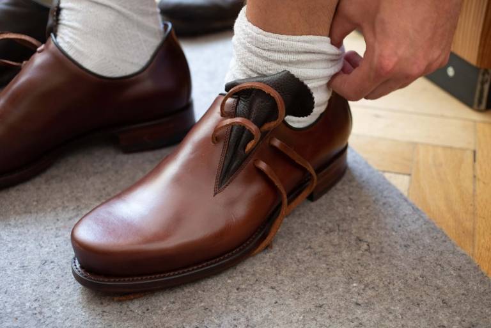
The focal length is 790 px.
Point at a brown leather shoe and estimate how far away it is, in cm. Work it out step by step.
Location: (215, 190)
Edges: (81, 282), (344, 100)
Span in pixels = √((344 - 81)² + (282 - 100)²) = 320 px
Physical span ≈ 25.0 cm
Depth = focal length × physical span / span in pixels = 790 × 25.0 / 320 = 61.7 cm
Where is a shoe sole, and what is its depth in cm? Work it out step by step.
Location: (211, 264)
Edges: (89, 287), (346, 168)
Span in pixels = √((346 - 89)² + (287 - 168)²) = 283 px
Physical span ≈ 21.8 cm
Depth = focal length × physical span / span in pixels = 790 × 21.8 / 283 = 60.9 cm
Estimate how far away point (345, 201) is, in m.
0.708
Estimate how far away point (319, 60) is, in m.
0.633
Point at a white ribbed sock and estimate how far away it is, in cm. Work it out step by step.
Location: (288, 58)
Edges: (232, 39), (329, 79)
Span in pixels = √((329 - 232)² + (79 - 39)²) = 105 px
Physical span ≈ 8.3 cm
Depth = focal length × physical span / span in pixels = 790 × 8.3 / 105 = 62.4 cm
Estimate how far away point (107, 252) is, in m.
0.584
